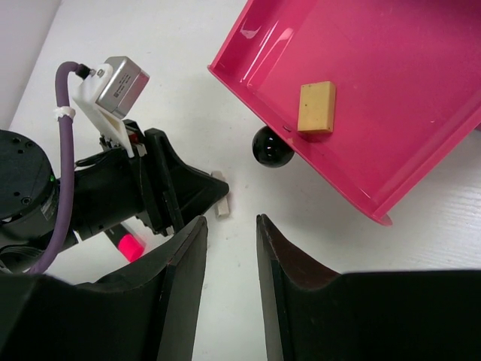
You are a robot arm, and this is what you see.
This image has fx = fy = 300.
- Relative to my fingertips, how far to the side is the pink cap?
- Roughly 14.2 cm to the left.
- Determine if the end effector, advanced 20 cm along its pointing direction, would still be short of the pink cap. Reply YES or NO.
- NO
